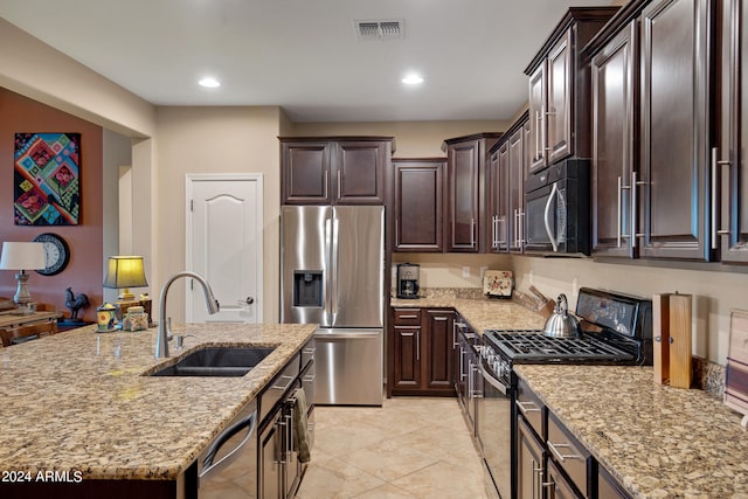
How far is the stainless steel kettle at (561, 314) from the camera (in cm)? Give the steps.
Edge pixels: (561, 293), (561, 338)
Actual span ≈ 25.2 cm
Span in pixels = 338 − 293 = 45 px
Focal length ≈ 440 px
Distance from the camera = focal length × actual span / span in pixels = 440 × 25.2 / 45 = 246.4 cm
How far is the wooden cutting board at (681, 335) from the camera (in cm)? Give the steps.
Edge pixels: (680, 293), (679, 388)
Actual span ≈ 35.4 cm
Span in pixels = √((680 − 679)² + (388 − 293)²) = 95 px
Distance from the camera = focal length × actual span / span in pixels = 440 × 35.4 / 95 = 164.0 cm
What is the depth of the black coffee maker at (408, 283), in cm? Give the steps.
Edge pixels: (408, 263), (407, 298)
Actual span ≈ 36.8 cm
Span in pixels = √((408 − 407)² + (298 − 263)²) = 35 px
Distance from the camera = focal length × actual span / span in pixels = 440 × 36.8 / 35 = 462.6 cm
